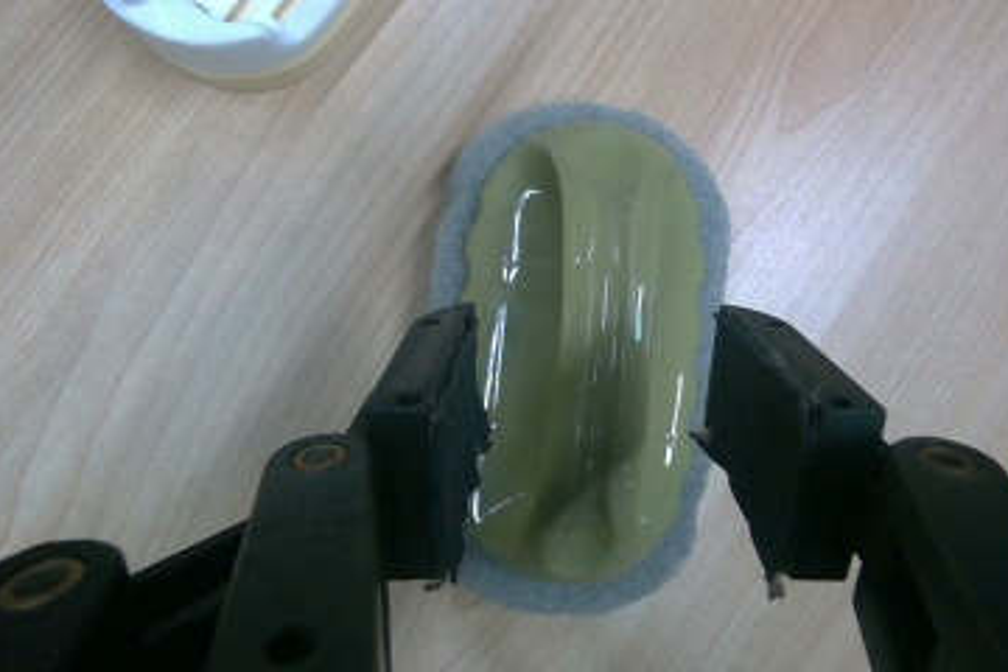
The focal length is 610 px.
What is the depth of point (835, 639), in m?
0.187
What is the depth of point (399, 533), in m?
0.078
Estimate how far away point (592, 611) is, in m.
0.161
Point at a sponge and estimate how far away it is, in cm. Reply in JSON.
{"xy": [575, 558], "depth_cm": 14.3}
